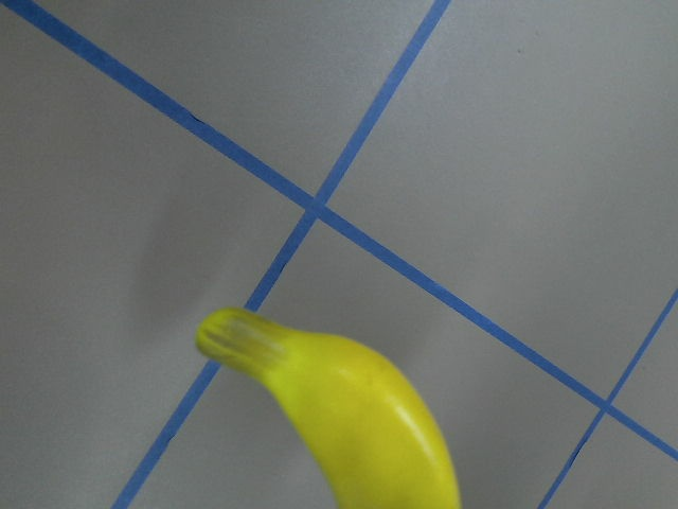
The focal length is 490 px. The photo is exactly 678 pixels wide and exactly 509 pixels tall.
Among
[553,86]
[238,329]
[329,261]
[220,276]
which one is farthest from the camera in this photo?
[553,86]

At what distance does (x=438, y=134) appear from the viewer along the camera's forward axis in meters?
0.365

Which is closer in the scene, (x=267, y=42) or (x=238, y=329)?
(x=238, y=329)

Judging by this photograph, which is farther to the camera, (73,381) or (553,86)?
(553,86)

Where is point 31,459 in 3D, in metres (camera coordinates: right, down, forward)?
(-0.196, 0.129, 0.311)

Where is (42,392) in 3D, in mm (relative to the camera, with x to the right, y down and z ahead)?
(-184, 85, 305)

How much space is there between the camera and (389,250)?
1.225 ft

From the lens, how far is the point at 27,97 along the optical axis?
0.266 metres

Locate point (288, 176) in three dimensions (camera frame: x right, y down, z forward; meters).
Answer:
(-0.034, -0.054, 0.331)

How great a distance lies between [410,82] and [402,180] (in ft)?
0.227

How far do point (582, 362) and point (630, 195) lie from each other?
16.6cm

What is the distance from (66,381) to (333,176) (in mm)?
217

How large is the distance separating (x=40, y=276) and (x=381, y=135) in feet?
0.774

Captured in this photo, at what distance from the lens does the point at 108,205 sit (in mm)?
294

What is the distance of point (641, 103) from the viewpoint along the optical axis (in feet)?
1.423

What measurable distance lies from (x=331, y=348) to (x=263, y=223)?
0.151 m

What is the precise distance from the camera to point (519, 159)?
1.308ft

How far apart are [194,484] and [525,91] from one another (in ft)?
1.276

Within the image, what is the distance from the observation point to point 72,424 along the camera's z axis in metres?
0.316

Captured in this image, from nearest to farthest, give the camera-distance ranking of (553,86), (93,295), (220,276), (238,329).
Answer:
(238,329), (93,295), (220,276), (553,86)

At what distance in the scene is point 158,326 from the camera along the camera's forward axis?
322 mm

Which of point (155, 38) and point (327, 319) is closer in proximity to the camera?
point (155, 38)

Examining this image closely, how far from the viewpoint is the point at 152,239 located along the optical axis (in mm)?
307
